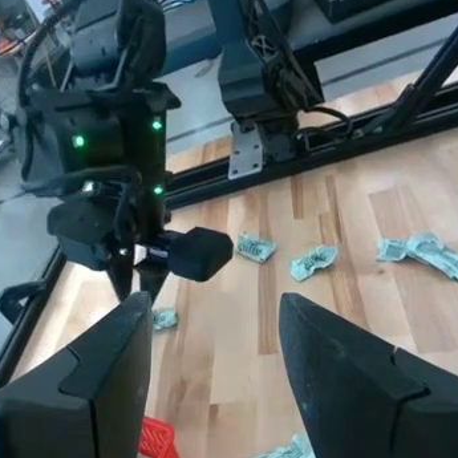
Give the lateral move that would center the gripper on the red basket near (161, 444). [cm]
left 2.3 centimeters

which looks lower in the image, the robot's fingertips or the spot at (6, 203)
the robot's fingertips

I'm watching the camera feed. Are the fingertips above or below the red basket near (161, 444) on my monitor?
above

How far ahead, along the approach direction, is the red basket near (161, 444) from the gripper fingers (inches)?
approximately 6.3 inches

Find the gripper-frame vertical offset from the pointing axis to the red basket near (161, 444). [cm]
down 20.8 centimeters

